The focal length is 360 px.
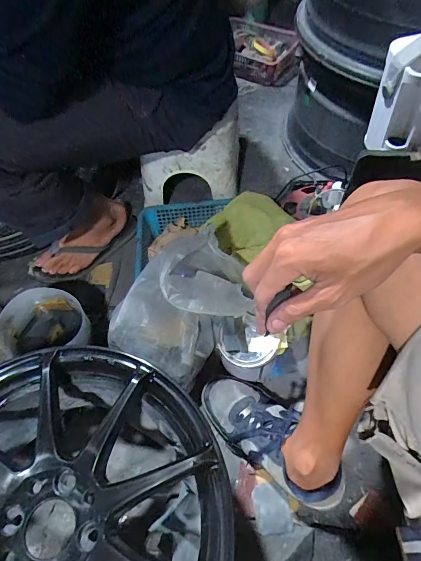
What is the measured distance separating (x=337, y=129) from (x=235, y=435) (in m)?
0.696

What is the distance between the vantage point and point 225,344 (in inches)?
22.74

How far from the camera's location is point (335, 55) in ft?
2.330

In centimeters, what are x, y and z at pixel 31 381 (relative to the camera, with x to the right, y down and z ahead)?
(-26.1, 14.7, 52.0)

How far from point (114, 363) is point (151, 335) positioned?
0.090 m

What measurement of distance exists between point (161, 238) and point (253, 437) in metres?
0.448

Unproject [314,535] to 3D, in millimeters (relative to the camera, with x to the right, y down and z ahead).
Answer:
(159, 390, 546)

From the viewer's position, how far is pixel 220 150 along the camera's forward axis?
2.482 feet

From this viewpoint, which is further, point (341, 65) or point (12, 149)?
point (341, 65)

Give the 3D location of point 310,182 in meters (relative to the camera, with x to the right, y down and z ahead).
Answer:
(0.236, -0.232, 0.842)

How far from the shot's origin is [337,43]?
69.8cm

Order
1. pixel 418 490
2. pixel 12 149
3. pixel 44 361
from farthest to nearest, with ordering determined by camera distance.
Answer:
pixel 44 361 > pixel 12 149 > pixel 418 490

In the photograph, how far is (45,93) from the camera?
43.2 centimetres

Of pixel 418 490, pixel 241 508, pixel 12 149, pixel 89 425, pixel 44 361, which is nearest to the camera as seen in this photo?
pixel 418 490

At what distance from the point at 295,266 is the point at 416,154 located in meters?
0.317

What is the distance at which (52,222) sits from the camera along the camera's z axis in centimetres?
62.0

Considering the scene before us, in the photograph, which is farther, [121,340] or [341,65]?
[341,65]

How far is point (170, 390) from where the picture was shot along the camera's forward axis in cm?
49.2

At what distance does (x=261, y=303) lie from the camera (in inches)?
12.42

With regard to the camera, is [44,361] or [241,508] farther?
[241,508]

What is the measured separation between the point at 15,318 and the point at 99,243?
23.7 centimetres

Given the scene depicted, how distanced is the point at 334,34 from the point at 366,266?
2.126 feet

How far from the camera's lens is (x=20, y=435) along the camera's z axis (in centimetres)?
59.2
